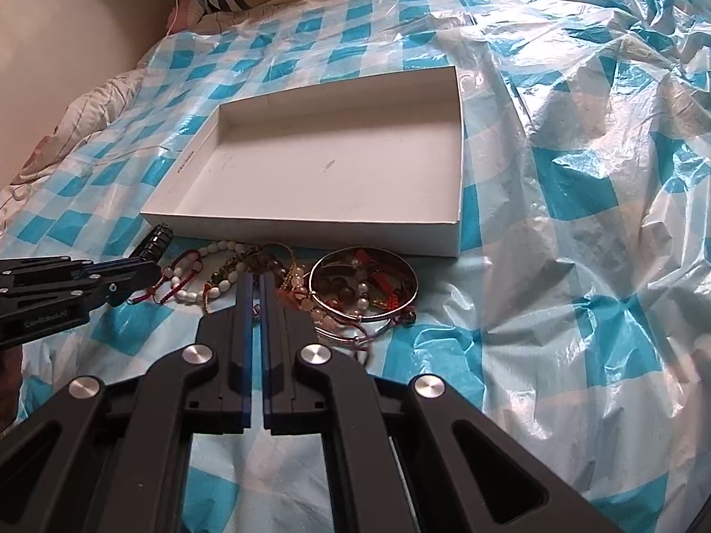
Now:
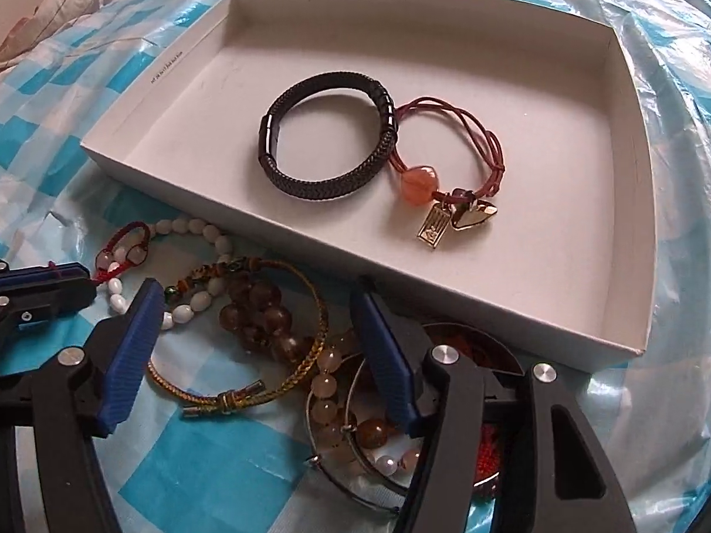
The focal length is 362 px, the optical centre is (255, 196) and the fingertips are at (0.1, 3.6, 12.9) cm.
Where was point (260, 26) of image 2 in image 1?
[241, 127]
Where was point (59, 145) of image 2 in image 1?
[112, 225]
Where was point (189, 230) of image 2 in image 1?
[219, 248]
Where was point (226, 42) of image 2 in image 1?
[219, 142]
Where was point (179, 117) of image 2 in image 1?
[199, 193]
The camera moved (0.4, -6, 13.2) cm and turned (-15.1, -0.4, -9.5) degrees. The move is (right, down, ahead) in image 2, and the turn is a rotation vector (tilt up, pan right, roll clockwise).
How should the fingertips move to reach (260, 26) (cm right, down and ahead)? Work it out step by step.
Match in image 1: (241, 127)
Lens distortion: small
Without the rotation = (241, 127) rotated by (15.1, 0.4, 9.5) degrees = (263, 19)
Disparity in y = 19 − 26 = -7 px, too small to triangulate
Depth by eye ≈ 27.2 cm
Right of the camera ≈ 0.4 cm
Down from the camera ≈ -13.9 cm
From the fingertips = (right, down, depth) − fingertips = (0.4, -13.9, 27.2) − (0.1, 3.6, 12.9) = (0.3, -17.5, 14.3) cm
Between the fingers? no
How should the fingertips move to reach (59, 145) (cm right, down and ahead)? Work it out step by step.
Match in image 1: (112, 225)
Lens distortion: too large to triangulate
Depth by eye ≈ 27.1 cm
Right of the camera ≈ -16.6 cm
Down from the camera ≈ -4.4 cm
From the fingertips = (right, down, depth) − fingertips = (-16.6, -4.4, 27.1) − (0.1, 3.6, 12.9) = (-16.7, -8.0, 14.2) cm
Between the fingers? no
